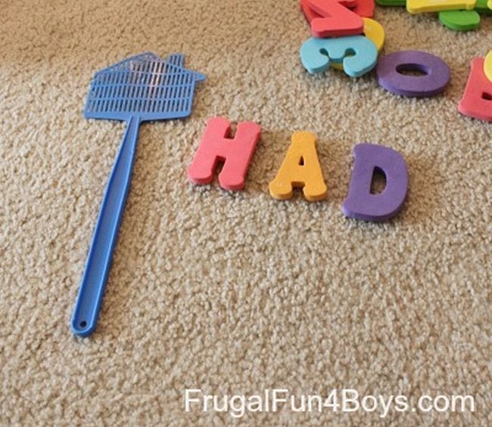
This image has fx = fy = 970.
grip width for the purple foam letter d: 2.5 inches
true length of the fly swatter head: 4.4 inches
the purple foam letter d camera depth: 32.8 inches
